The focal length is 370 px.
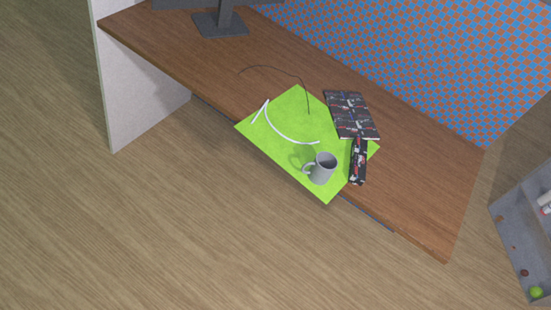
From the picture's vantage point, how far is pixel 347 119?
1.429 m

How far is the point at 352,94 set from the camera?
1.529 meters

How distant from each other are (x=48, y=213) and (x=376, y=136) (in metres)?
1.555

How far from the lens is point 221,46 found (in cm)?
153.1

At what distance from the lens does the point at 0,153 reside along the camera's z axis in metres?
1.917

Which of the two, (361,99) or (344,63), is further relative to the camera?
(344,63)

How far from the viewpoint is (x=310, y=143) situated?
4.307ft

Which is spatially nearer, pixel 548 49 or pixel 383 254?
pixel 548 49

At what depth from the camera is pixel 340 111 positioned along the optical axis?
144.8 cm

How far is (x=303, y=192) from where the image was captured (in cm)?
223.5

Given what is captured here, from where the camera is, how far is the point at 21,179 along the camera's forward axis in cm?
186.2

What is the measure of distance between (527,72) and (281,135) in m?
0.913

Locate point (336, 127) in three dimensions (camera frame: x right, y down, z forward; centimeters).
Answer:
(22.7, -10.1, 138.8)

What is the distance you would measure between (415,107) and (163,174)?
134.6cm

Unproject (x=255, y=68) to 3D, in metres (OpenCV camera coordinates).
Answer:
(-0.080, -0.346, 1.498)

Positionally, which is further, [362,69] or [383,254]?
[383,254]

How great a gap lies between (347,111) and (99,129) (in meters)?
1.466
